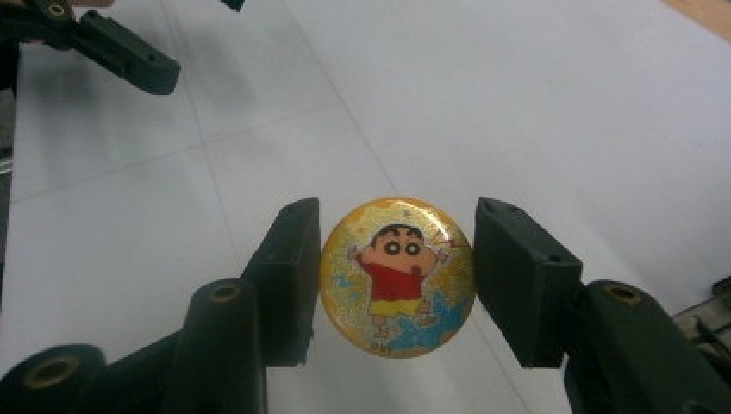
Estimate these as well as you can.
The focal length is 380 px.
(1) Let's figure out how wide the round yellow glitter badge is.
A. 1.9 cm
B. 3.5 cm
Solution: B
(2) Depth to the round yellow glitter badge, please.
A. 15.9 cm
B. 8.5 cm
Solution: B
